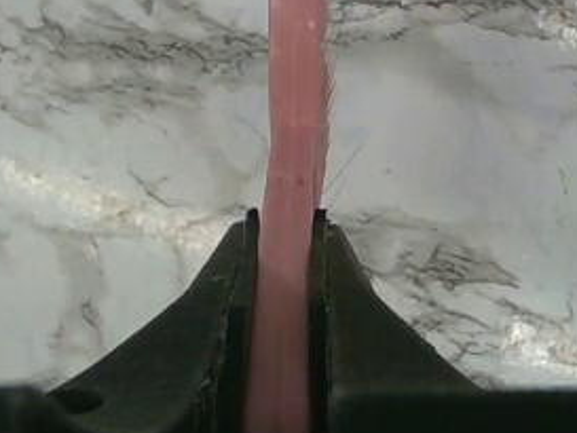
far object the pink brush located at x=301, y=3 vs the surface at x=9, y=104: the surface at x=9, y=104
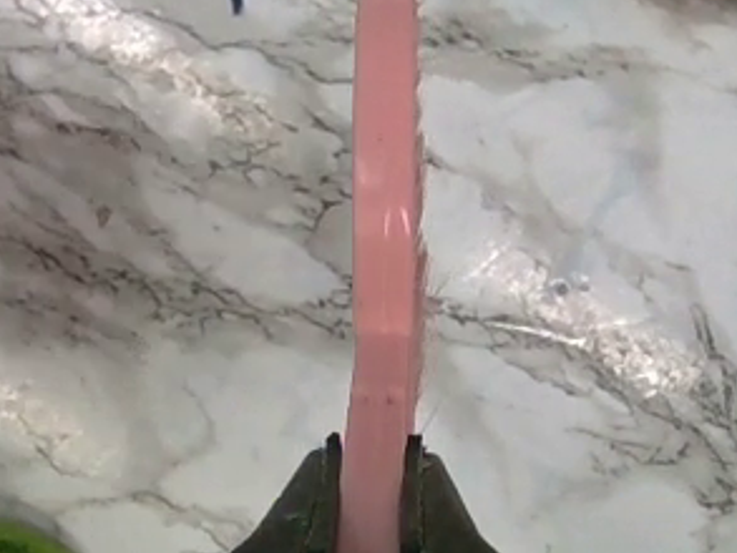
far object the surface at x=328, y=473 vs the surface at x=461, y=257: the surface at x=461, y=257
